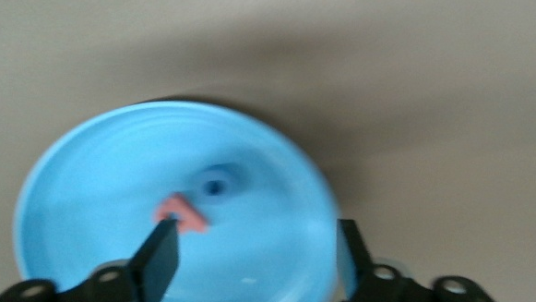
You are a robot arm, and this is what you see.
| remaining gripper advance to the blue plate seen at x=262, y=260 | 7.5 centimetres |
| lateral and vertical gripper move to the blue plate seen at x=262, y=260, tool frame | 0.2 centimetres to the left, 5.6 centimetres down |
